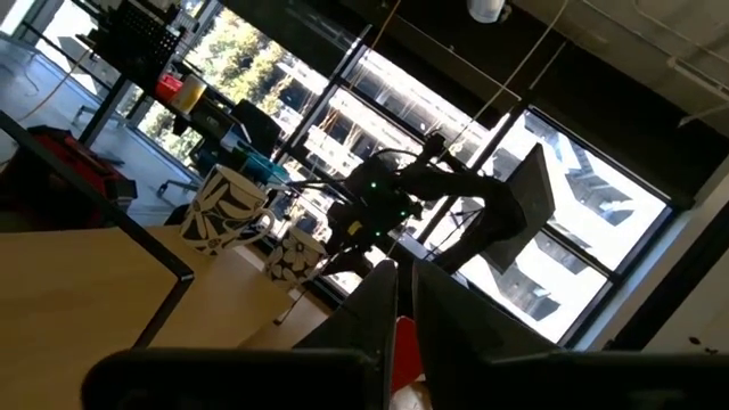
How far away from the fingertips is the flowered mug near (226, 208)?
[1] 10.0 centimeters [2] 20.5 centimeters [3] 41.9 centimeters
3
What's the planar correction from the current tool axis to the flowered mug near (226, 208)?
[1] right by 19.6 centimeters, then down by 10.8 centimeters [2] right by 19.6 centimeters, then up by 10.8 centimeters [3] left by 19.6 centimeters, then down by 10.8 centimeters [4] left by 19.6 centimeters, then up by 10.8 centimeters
3
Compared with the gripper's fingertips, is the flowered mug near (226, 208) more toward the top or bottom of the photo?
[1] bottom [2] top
2
